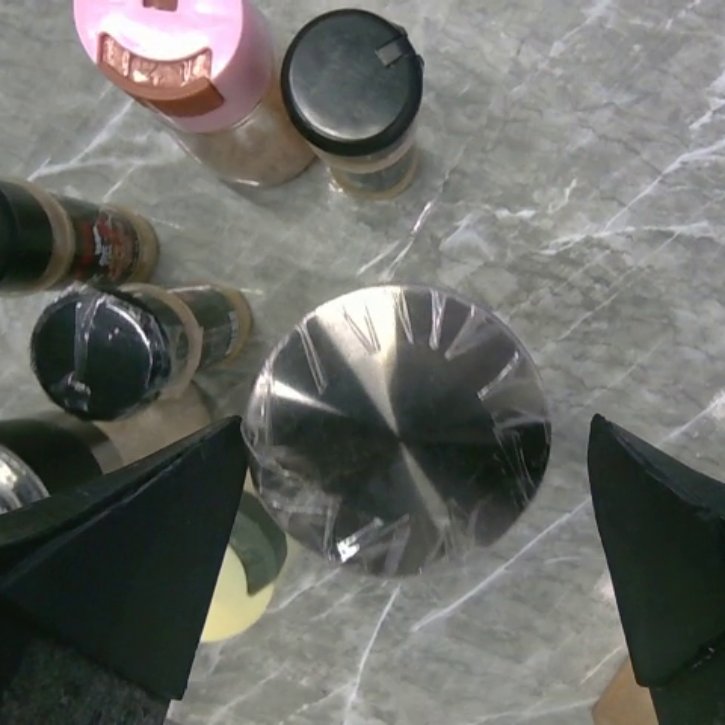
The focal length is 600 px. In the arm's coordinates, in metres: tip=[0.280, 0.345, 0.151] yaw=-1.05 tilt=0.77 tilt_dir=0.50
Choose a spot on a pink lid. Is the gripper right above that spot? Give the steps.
Pink lid: pixel (197, 59)
Going straight down, the gripper lands at: (413, 433)
Error right in the image ≈ -0.061 m
Error up in the image ≈ 0.099 m
Image right, in the arm's axes = (cos(yaw), sin(yaw)) = (cos(-1.05), sin(-1.05)) = (0.498, -0.867)
Image up, in the arm's axes = (-sin(yaw), cos(yaw)) = (0.867, 0.498)
Move = error right × image right + error up × image up = -0.061 × (0.498, -0.867) + 0.099 × (0.867, 0.498) = (0.055, 0.102) m
Goal = tip + move = (0.280, 0.345) + (0.055, 0.102) = (0.335, 0.447) m
Length of the move = √(0.055² + 0.102²) = 0.116 m
Lined up (within 0.02 m)? 0.116 ≥ 0.02, so no
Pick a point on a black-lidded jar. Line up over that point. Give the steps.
Black-lidded jar: pixel (351, 67)
Going straight down, the gripper lands at: (413, 433)
Error right in the image ≈ -0.018 m
Error up in the image ≈ 0.099 m
Image right, in the arm's axes = (cos(yaw), sin(yaw)) = (cos(-1.05), sin(-1.05)) = (0.498, -0.867)
Image up, in the arm's axes = (-sin(yaw), cos(yaw)) = (0.867, 0.498)
Move = error right × image right + error up × image up = -0.018 × (0.498, -0.867) + 0.099 × (0.867, 0.498) = (0.077, 0.065) m
Goal = tip + move = (0.280, 0.345) + (0.077, 0.065) = (0.357, 0.410) m
Length of the move = √(0.077² + 0.065²) = 0.101 m
Lined up already (within 0.02 m)? 0.101 ≥ 0.02, so no
